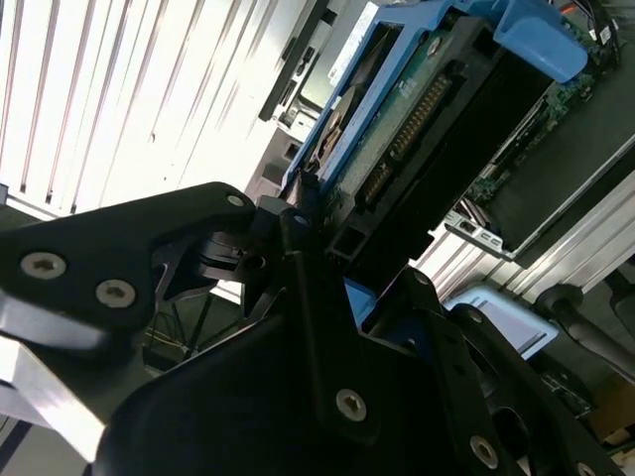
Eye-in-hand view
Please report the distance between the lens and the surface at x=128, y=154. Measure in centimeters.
Approx. 59.6 cm
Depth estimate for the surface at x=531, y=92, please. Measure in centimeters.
Approx. 9.8 cm
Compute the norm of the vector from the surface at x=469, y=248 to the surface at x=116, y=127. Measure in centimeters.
Approx. 59.0 cm
